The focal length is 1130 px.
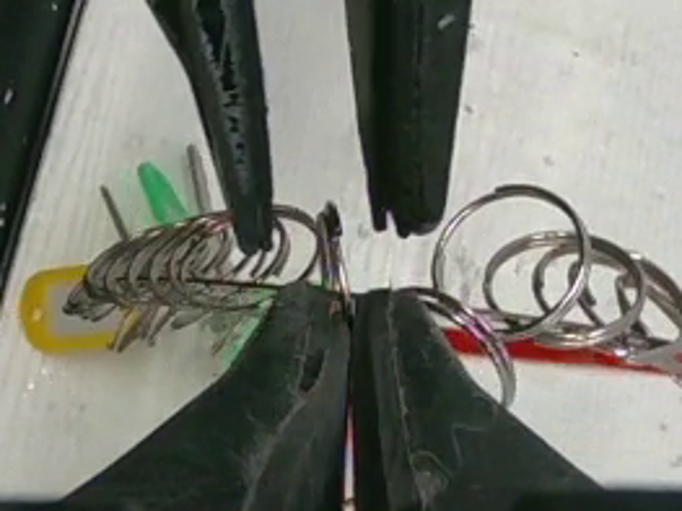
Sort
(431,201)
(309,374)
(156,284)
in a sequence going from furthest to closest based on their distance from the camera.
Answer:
1. (156,284)
2. (431,201)
3. (309,374)

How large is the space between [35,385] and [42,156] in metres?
0.06

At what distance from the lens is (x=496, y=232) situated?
1.113 ft

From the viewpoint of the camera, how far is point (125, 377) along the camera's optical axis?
1.043 ft

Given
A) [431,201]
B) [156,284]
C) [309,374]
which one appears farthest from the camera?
[156,284]

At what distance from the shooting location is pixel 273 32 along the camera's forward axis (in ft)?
1.11

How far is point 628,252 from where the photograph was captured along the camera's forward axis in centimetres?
34.4

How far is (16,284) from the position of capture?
1.042 feet

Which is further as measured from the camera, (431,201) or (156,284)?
(156,284)

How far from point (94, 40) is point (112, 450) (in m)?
0.12

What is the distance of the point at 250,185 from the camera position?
0.14 metres

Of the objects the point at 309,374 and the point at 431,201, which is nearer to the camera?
the point at 309,374

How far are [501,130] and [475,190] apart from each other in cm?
2.1

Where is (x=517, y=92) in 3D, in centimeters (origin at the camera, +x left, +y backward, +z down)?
(-5.5, -34.7, -5.1)

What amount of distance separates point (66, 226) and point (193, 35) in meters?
0.20

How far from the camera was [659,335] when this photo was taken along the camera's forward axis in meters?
0.34

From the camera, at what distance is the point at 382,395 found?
10.5 centimetres

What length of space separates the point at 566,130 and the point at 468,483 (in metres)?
0.28

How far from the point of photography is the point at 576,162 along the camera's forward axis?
1.136 feet

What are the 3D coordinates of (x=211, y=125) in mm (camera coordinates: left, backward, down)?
(16, -138, -16)

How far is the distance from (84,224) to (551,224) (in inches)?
5.44

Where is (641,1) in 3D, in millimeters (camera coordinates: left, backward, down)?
(-98, -358, -82)
